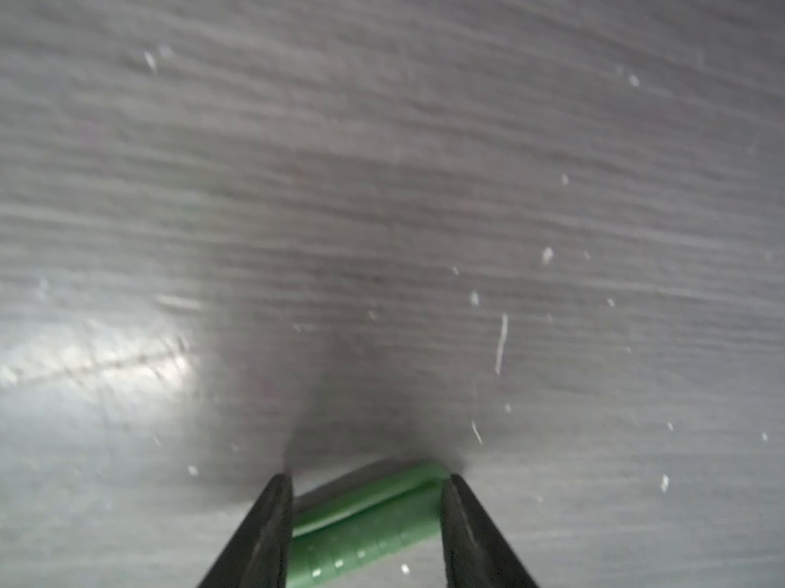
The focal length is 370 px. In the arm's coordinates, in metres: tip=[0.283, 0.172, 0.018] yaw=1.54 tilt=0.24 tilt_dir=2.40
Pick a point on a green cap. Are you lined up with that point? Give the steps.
Green cap: at (361, 536)
Spot straight below the gripper: (360, 467)
Offset right in the image ≈ -0.001 m
Offset up in the image ≈ -0.016 m
Image right, in the arm's axes = (cos(yaw), sin(yaw)) = (cos(1.54), sin(1.54)) = (0.031, 1.000)
Image up, in the arm's axes = (-sin(yaw), cos(yaw)) = (-1.000, 0.031)
Move = offset right * image right + offset up * image up = -0.001 * (0.031, 1.000) + (-0.016) * (-1.000, 0.031) = (0.016, -0.001) m
Target = tip + move = (0.283, 0.172) + (0.016, -0.001) = (0.299, 0.171) m
Length of the move = sqrt(0.016^2 + (-0.001)^2) = 0.016 m
Lined up (within 0.02 m)? 0.016 < 0.02, so yes
